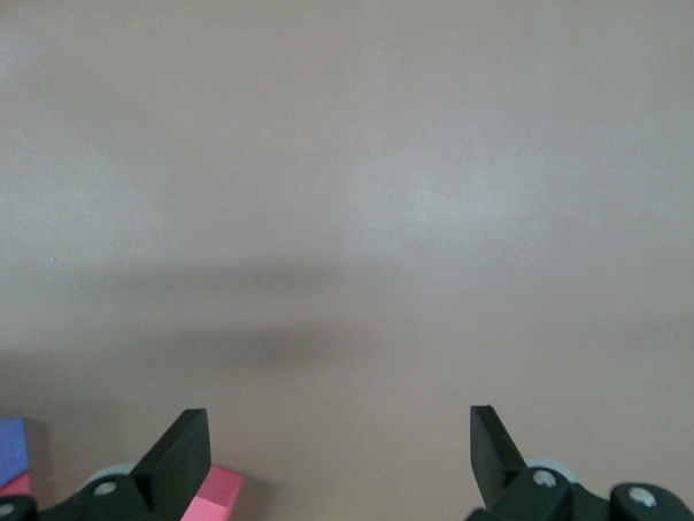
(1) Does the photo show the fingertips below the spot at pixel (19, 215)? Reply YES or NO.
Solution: YES.
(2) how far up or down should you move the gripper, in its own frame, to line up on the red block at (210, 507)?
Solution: It's 23.4 cm down in the gripper's frame.
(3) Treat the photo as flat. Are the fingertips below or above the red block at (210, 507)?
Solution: In the photo, the fingertips are above the red block at (210, 507).
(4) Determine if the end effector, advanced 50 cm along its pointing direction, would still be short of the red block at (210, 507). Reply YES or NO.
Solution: NO
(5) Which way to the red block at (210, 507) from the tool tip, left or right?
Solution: Left, as far as I can tell.
